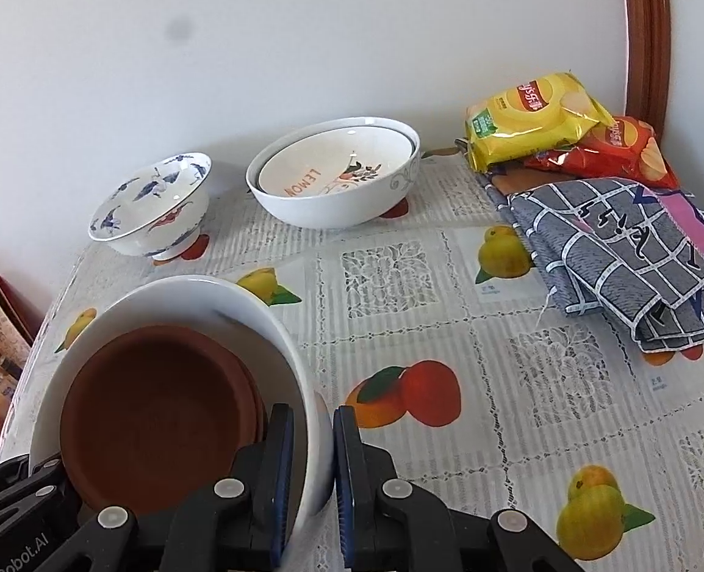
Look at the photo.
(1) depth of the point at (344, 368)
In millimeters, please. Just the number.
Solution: 288
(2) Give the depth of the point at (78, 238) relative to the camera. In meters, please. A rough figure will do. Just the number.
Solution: 0.55
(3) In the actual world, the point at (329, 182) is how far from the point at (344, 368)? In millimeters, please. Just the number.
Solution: 263
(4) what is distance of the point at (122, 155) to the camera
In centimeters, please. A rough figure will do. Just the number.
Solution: 47
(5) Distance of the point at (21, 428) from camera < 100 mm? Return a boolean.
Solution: false
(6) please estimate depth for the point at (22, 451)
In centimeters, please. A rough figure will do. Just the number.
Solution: 27
